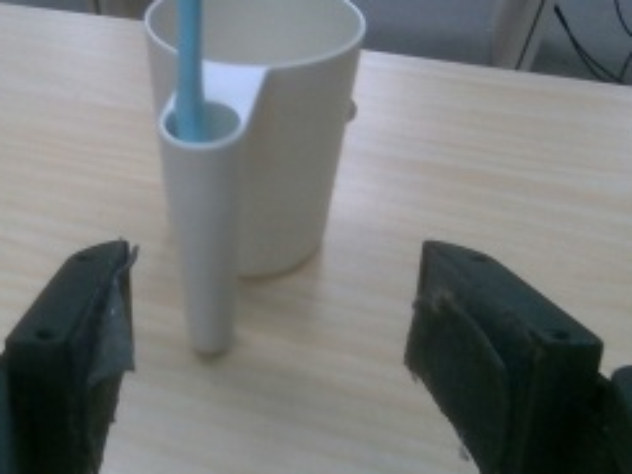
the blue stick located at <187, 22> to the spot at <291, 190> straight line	4 inches.
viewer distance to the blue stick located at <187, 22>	5 inches.
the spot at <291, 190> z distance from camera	8 inches.
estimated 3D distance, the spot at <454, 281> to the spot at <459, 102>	11 inches.
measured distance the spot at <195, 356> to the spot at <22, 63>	10 inches.
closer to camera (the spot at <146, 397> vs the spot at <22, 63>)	The spot at <146, 397>.
